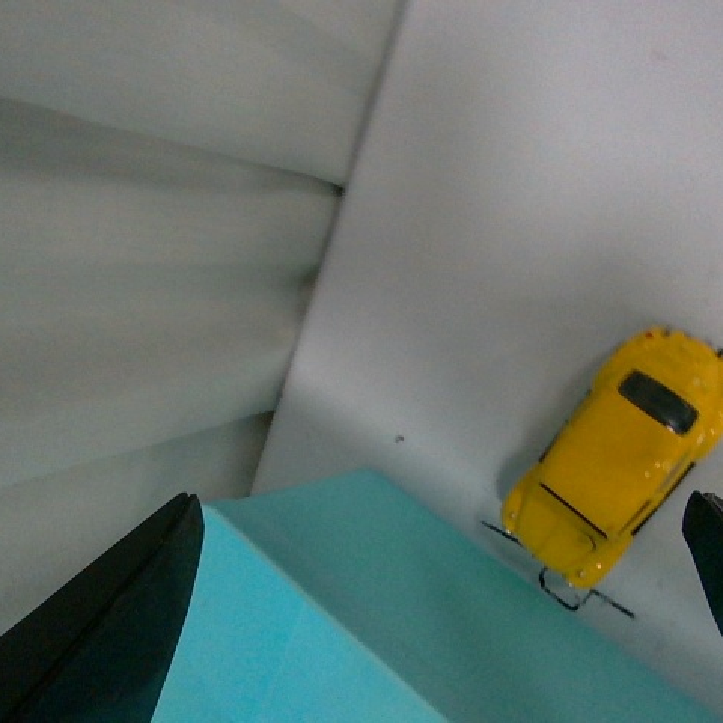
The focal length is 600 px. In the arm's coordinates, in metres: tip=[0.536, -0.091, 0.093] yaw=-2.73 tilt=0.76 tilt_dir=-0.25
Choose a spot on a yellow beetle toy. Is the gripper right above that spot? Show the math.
Yellow beetle toy: pixel (625, 449)
Where the gripper would land: (624, 413)
Error right in the picture ~ 0.001 m
Error up in the picture ~ -0.012 m
Picture right, in the arm's axes = (cos(yaw), sin(yaw)) = (cos(-2.73), sin(-2.73)) = (-0.916, -0.400)
Picture up, in the arm's axes = (-sin(yaw), cos(yaw)) = (0.400, -0.916)
Move = error right * picture right + error up * picture up = 0.001 * (-0.916, -0.400) + (-0.012) * (0.400, -0.916) = (-0.006, 0.011) m
New position = tip + move = (0.536, -0.091) + (-0.006, 0.011) = (0.530, -0.080) m
Distance to move = sqrt((-0.006)**2 + 0.011**2) = 0.013 m
Lined up (within 0.02 m)? 0.013 < 0.02, so yes
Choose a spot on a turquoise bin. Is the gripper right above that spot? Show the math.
Turquoise bin: pixel (381, 618)
Where the gripper would land: (624, 413)
Error right in the picture ~ -0.060 m
Error up in the picture ~ -0.069 m
Picture right, in the arm's axes = (cos(yaw), sin(yaw)) = (cos(-2.73), sin(-2.73)) = (-0.916, -0.400)
Picture up, in the arm's axes = (-sin(yaw), cos(yaw)) = (0.400, -0.916)
Move = error right * picture right + error up * picture up = -0.060 * (-0.916, -0.400) + (-0.069) * (0.400, -0.916) = (0.027, 0.087) m
New position = tip + move = (0.536, -0.091) + (0.027, 0.087) = (0.563, -0.004) m
Distance to move = sqrt(0.027**2 + 0.087**2) = 0.091 m
Lined up (within 0.02 m)? 0.091 >= 0.02, so no
